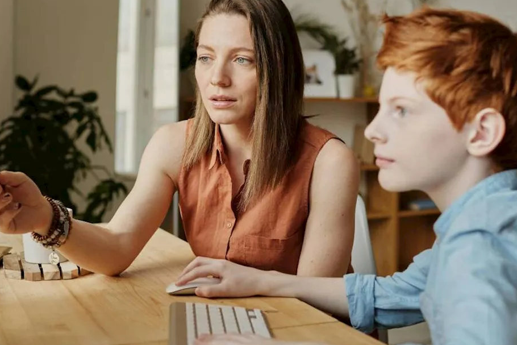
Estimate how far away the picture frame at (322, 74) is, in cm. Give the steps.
Edge pixels: (320, 50), (320, 98)
True size ≈ 26.0 cm
Size in pixels = 98 - 50 = 48 px
Focal length ≈ 740 px
Depth = focal length · true size / size in pixels = 740 · 26.0 / 48 = 400.8 cm
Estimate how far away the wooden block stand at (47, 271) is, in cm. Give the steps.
Edge pixels: (2, 261), (91, 273)
True size ≈ 17.0 cm
Size in pixels = √((91 - 2)² + (273 - 261)²) = 90 px
Depth = focal length · true size / size in pixels = 740 · 17.0 / 90 = 139.8 cm
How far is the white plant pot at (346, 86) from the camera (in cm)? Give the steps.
Edge pixels: (346, 74), (346, 99)
True size ≈ 13.6 cm
Size in pixels = 99 - 74 = 25 px
Depth = focal length · true size / size in pixels = 740 · 13.6 / 25 = 402.6 cm
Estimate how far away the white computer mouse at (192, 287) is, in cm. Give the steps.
Edge pixels: (166, 292), (219, 281)
True size ≈ 9.4 cm
Size in pixels = √((219 - 166)² + (292 - 281)²) = 54 px
Depth = focal length · true size / size in pixels = 740 · 9.4 / 54 = 128.8 cm
